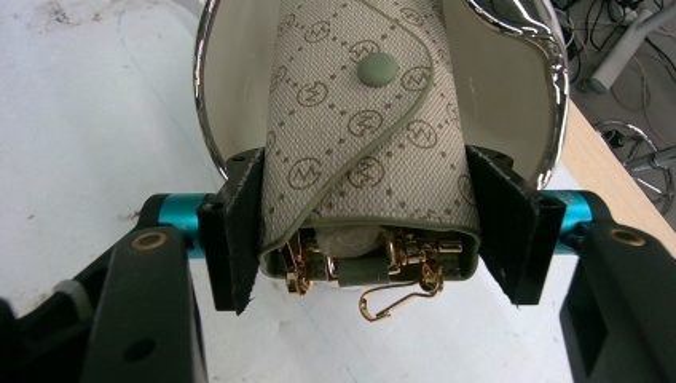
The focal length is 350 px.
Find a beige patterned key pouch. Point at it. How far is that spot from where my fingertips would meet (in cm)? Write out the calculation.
Where the fingertips would meet: at (364, 211), depth: about 11.2 cm
Beige patterned key pouch: at (367, 185), depth: about 9.0 cm
Ahead = object depth - fingertip depth = 9.0 - 11.2 = -2.2 cm
Right of the fingertips: about -0.1 cm
Down from the fingertips: about -0.8 cm
Distance = sqrt(ahead^2 + right^2 + down^2) = sqrt((-2.2)^2 + (-0.1)^2 + (-0.8)^2) = 2.3 cm
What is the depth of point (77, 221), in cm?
16.1
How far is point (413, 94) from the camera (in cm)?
9.8
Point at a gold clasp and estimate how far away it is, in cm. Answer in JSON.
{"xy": [431, 283], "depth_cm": 9.5}
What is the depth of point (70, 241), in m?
0.158
